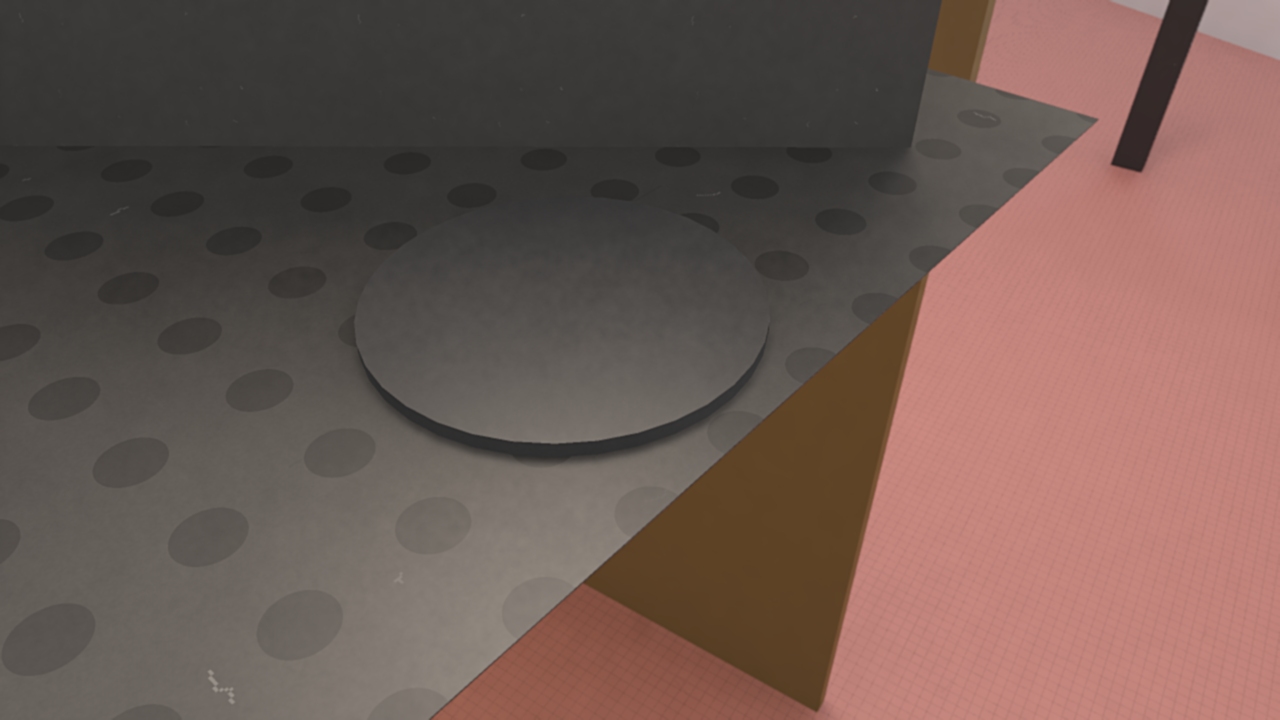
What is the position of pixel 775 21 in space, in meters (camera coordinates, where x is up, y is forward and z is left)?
(0.100, 0.281, -0.040)

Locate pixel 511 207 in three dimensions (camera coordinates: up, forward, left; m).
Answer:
(0.043, 0.268, 0.036)

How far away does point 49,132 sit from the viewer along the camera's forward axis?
29.9 centimetres

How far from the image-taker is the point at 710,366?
21.5cm

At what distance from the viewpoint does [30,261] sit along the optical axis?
25.2 centimetres

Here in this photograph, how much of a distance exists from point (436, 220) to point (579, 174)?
0.048 metres

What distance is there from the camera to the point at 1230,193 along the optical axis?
2180 millimetres

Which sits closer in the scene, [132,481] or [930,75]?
[132,481]

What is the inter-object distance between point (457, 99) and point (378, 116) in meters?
0.026

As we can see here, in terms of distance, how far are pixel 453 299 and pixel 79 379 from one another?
0.280ft

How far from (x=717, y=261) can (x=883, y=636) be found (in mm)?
1125

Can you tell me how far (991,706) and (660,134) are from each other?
3.606ft

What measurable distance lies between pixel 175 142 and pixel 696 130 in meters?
0.165

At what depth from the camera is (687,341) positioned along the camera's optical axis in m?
0.222

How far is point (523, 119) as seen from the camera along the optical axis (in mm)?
299

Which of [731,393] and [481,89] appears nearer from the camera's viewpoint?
[731,393]

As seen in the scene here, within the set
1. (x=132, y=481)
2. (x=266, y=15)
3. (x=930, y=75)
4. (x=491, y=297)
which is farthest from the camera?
(x=930, y=75)

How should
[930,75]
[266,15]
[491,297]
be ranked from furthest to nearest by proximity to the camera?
[930,75]
[266,15]
[491,297]

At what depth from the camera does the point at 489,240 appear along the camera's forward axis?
25.5cm

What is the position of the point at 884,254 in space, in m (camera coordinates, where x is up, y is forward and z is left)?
(0.029, 0.259, -0.066)

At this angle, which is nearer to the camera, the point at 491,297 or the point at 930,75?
the point at 491,297

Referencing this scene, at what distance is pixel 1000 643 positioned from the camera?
4.108 feet

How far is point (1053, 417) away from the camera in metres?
1.591
